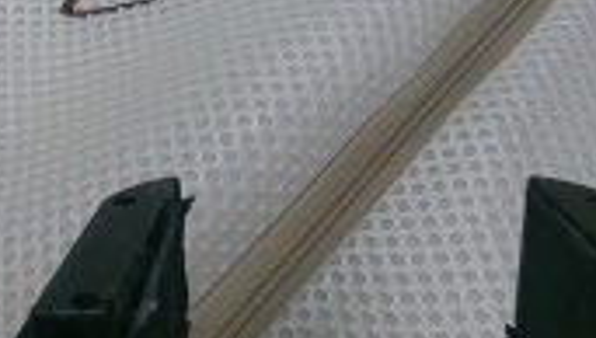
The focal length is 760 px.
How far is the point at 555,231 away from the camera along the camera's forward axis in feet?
0.295

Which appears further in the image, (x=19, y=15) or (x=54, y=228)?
(x=19, y=15)

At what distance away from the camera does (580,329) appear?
84 millimetres

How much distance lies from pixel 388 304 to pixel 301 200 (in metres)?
0.028

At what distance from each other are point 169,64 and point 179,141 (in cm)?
2.6

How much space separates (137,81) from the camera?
0.177m

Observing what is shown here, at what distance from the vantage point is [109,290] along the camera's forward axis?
0.071 metres

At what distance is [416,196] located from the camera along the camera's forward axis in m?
0.161

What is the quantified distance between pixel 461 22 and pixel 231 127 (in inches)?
2.64

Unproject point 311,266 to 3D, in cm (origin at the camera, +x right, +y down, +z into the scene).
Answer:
(0.3, 1.9, 15.0)

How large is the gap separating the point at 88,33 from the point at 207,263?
7.5 centimetres

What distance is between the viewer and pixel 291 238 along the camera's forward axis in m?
0.153

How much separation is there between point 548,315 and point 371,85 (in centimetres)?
9.2

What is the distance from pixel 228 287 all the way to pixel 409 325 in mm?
36

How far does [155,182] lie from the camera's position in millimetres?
98

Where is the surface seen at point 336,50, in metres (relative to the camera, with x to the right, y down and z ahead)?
(0.009, -0.028, 0.177)

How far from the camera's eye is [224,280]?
0.144 meters

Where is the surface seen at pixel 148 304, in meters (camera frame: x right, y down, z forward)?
(-0.015, 0.014, 0.077)

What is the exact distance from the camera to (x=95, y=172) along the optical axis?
6.32 inches
